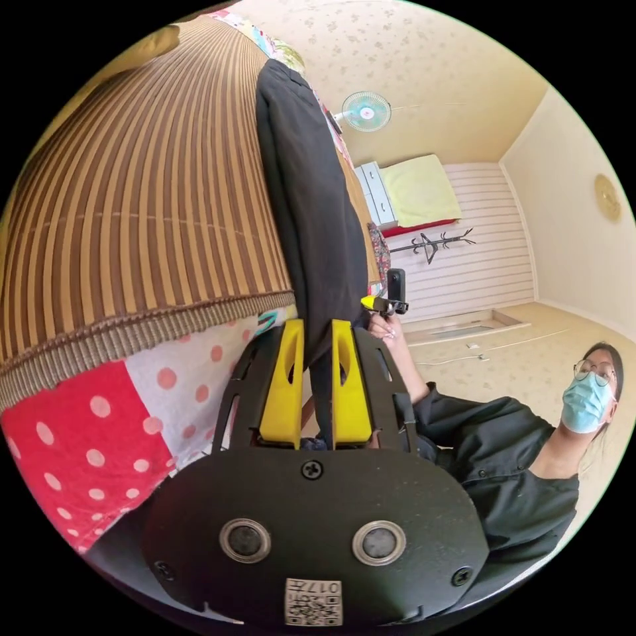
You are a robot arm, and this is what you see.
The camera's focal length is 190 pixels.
Pixel (407, 235) is how far from pixel (265, 204), in cm? Round it. Just the number.
348
which is nearer, pixel (407, 235) or pixel (443, 365)
pixel (443, 365)
How far into the scene is pixel (419, 317), counting from the camera, in cm? Round it. Just the number.
333
When you look at this photo, can you tell me which of the two, pixel (407, 269) or pixel (265, 204), is positioned farther away from the camera that took it?
pixel (407, 269)
Distance from pixel (214, 248) to pixel (419, 317), in cm? Round it. Just the number.
378
Less than 20 cm from the camera: is that where pixel (214, 248) is?
yep
Camera distance of pixel (198, 362), in cm? Round it. Just the number.
10
